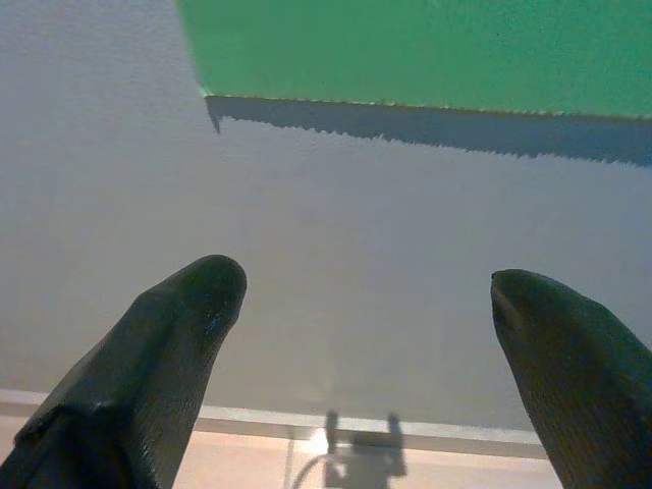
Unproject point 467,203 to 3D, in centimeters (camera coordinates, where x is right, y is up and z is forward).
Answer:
(8.3, 2.5, 24.8)

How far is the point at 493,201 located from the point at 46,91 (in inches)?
9.84

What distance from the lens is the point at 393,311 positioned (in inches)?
13.88

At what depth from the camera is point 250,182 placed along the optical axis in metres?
0.249

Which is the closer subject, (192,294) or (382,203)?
(192,294)

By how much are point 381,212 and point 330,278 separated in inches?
3.27

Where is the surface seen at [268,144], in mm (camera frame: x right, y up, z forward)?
(-32, 55, 225)

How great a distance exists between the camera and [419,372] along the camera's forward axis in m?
0.456

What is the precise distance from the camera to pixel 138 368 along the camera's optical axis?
2.43 inches

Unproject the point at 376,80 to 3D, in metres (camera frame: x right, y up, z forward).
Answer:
(0.022, 0.074, 0.187)

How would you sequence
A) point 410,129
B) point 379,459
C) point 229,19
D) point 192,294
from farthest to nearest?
point 379,459 → point 410,129 → point 229,19 → point 192,294

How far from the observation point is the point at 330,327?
0.383m

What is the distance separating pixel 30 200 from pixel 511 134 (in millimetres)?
300

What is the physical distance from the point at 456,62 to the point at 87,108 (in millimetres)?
187

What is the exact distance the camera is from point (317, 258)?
303mm

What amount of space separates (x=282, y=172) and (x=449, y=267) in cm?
14.0

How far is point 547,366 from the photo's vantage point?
0.077 meters

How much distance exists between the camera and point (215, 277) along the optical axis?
92 millimetres

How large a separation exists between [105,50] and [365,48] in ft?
0.396

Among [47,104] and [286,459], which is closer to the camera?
[47,104]

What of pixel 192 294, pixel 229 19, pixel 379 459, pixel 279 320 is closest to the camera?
pixel 192 294

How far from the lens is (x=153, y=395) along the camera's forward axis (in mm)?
62
